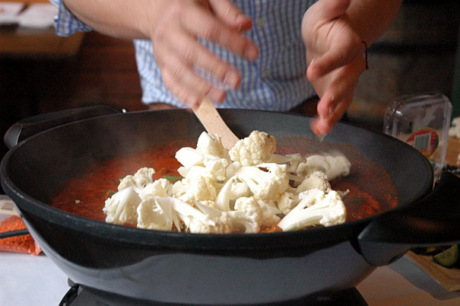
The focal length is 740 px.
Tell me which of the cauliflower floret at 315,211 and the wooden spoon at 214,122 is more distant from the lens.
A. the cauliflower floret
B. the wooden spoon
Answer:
B
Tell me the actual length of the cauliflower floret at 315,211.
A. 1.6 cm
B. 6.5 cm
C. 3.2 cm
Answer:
B
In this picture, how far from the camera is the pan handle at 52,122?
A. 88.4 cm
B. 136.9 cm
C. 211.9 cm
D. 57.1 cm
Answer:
A
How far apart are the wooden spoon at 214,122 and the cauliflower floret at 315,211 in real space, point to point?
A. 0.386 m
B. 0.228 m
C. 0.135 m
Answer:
B
